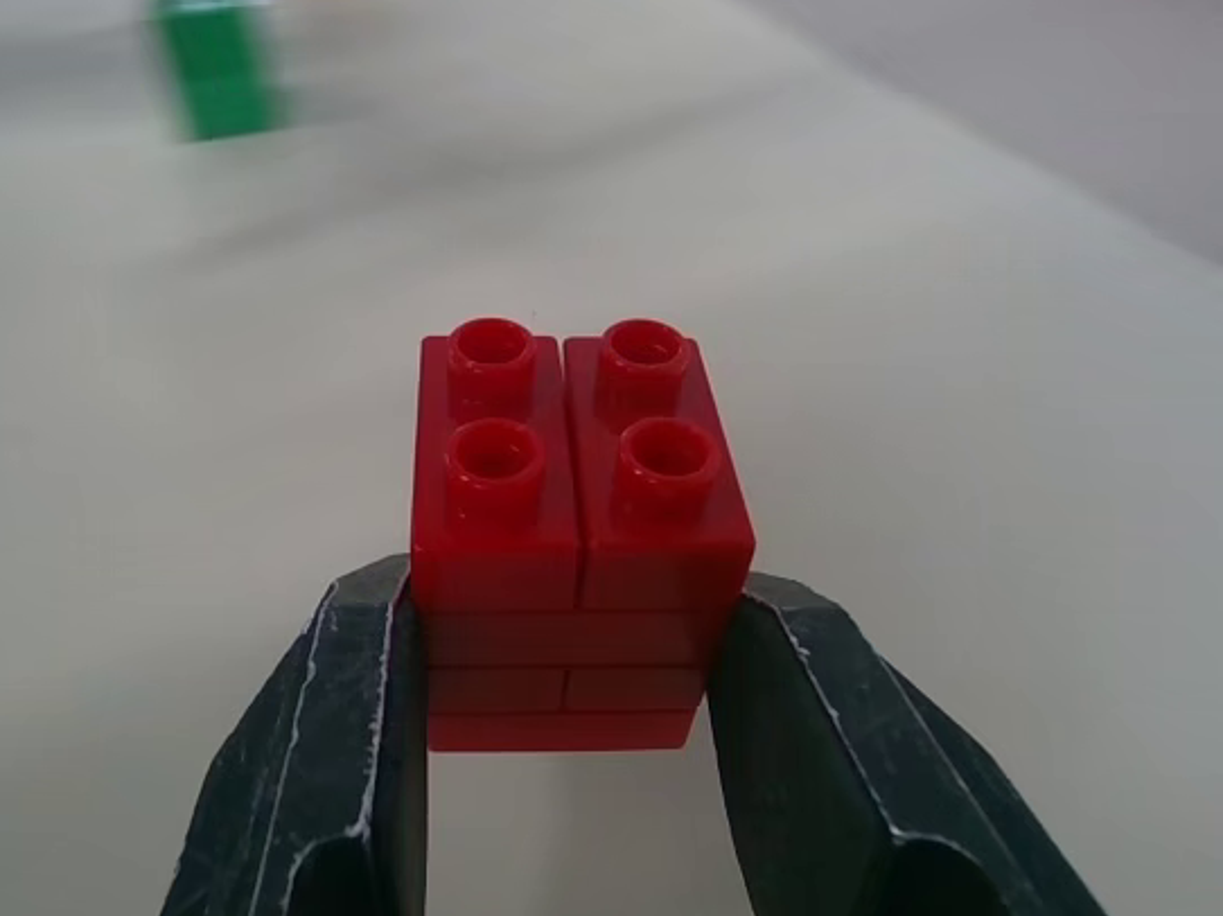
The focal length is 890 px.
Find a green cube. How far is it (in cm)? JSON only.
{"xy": [208, 5], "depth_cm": 25.0}
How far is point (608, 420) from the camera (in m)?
0.09
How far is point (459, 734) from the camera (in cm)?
9.7
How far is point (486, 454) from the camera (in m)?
0.08
